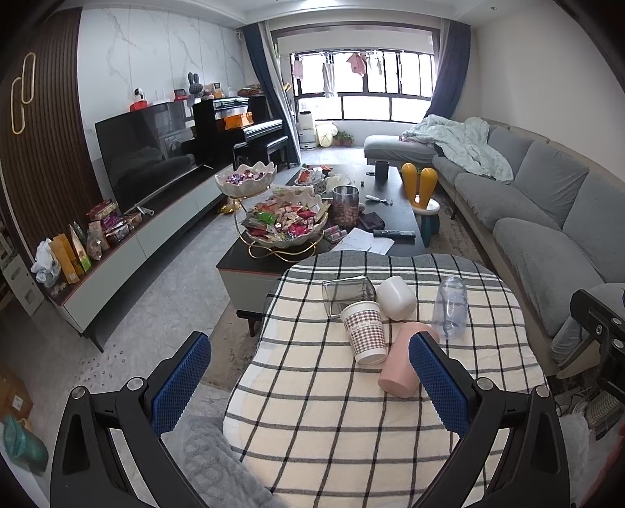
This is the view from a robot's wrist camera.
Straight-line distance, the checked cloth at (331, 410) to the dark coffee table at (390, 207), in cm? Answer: Roughly 92.4 centimeters.
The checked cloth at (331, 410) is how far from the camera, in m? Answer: Roughly 0.314 meters.
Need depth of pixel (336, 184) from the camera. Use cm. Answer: Roughly 106.5 centimeters.
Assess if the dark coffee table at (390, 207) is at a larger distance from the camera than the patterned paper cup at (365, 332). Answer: Yep.
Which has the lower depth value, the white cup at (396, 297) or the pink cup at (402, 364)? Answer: The pink cup.
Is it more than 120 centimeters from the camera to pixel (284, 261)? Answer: Nope.
